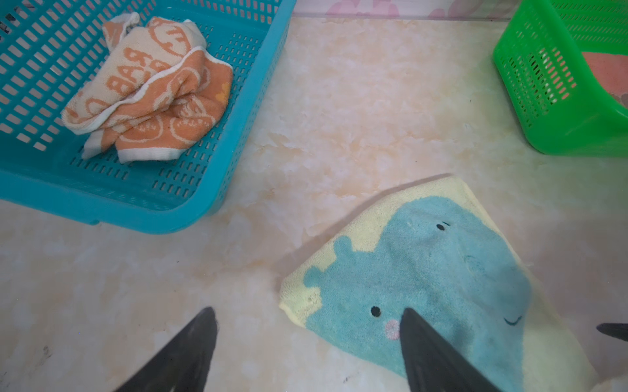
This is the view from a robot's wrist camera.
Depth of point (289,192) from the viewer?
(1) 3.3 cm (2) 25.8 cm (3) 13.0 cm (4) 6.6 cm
(2)
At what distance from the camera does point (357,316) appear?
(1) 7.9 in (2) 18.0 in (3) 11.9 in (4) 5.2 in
(1)
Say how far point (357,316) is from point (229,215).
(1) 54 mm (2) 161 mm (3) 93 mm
(2)
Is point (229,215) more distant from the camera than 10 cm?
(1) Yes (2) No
(1)
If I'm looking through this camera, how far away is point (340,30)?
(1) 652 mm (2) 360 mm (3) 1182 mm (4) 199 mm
(2)
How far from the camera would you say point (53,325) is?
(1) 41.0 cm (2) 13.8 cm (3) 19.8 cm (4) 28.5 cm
(3)
